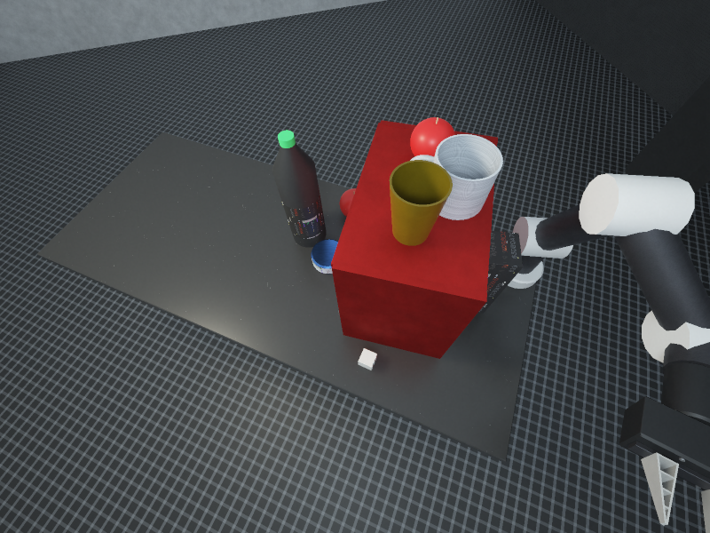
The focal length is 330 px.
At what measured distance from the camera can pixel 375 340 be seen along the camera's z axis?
0.713 meters

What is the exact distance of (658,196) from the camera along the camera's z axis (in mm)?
406

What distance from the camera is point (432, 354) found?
2.273 feet

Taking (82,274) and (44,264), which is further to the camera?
(44,264)

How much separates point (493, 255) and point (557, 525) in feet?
4.018

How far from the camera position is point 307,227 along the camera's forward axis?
78.3 centimetres

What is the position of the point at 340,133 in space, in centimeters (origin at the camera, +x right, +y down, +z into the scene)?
(-9.9, -90.1, 224.0)

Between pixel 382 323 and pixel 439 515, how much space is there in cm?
103.2

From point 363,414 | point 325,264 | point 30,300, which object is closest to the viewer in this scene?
point 325,264

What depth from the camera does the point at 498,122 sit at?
2.261 meters

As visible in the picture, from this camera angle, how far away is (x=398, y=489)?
1.248 m

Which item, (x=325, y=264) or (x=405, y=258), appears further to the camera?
(x=325, y=264)

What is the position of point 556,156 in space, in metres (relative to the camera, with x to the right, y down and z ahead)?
(1.272, -0.693, 2.087)

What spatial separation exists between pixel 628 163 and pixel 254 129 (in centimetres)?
242.7

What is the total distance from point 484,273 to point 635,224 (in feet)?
0.626

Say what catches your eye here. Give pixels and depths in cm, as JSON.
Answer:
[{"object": "cube", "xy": [367, 359], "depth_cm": 68.2}, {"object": "bottle", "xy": [299, 191], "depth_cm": 67.5}, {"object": "mug", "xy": [467, 164], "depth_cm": 52.2}, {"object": "can", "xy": [324, 255], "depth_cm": 80.2}]

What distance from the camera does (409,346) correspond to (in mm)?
686

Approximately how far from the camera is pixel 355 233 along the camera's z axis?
50.1 centimetres
